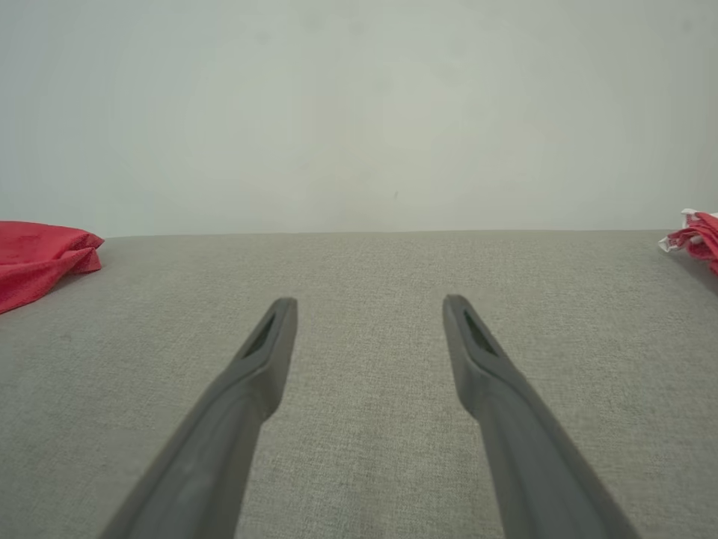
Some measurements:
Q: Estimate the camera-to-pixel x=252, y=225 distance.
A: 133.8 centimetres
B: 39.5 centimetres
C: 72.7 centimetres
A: C
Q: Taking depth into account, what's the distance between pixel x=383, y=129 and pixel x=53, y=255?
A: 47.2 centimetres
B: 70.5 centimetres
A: A
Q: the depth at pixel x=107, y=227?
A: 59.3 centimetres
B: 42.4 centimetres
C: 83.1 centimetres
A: C
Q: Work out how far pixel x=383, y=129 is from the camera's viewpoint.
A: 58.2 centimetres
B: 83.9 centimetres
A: A
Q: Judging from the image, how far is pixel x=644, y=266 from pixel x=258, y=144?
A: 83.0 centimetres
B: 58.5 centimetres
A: B
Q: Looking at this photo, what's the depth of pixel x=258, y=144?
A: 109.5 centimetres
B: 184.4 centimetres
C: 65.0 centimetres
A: C
